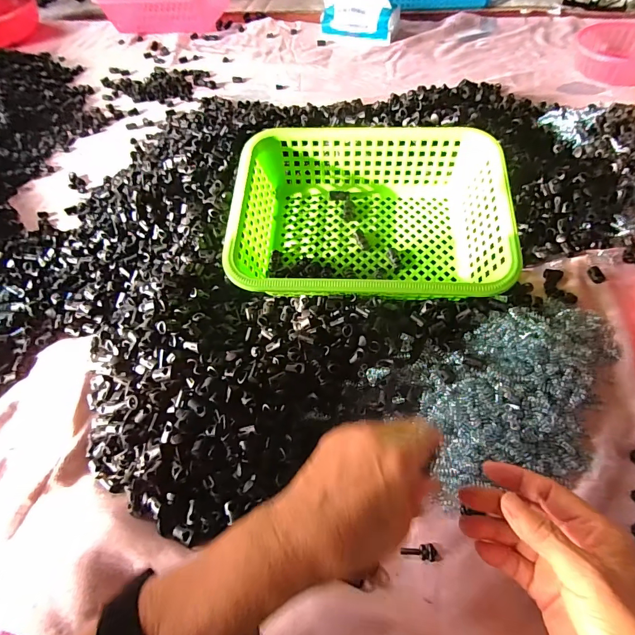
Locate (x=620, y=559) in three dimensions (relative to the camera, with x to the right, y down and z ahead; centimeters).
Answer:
(17.9, 14.3, 22.3)

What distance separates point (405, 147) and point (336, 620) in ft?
1.578

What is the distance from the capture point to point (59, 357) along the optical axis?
1.486 ft

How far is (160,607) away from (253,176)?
410 millimetres

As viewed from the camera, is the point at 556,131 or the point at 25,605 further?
the point at 556,131

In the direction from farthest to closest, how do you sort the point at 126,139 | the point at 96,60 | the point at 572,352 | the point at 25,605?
the point at 96,60, the point at 126,139, the point at 572,352, the point at 25,605

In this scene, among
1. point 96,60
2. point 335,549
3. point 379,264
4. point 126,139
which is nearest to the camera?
point 335,549

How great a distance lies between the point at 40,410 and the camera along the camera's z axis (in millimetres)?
415

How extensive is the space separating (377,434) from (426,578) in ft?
0.509

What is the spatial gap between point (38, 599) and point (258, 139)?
492 millimetres

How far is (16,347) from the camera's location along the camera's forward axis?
45.8cm

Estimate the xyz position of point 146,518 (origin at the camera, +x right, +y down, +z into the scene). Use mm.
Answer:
(-151, 178, 339)

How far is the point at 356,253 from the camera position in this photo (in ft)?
1.545

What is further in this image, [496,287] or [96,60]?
[96,60]

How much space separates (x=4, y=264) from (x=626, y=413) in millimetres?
758

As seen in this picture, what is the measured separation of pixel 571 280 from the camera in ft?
1.478

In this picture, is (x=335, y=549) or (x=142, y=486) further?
(x=142, y=486)

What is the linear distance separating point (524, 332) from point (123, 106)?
843 mm

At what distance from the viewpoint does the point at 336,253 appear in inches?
18.66

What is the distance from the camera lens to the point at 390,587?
30.8cm

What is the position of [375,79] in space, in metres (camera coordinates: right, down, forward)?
(0.117, -0.481, 0.756)

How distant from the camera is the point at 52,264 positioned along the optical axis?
52.1 centimetres

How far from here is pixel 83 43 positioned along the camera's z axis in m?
0.961
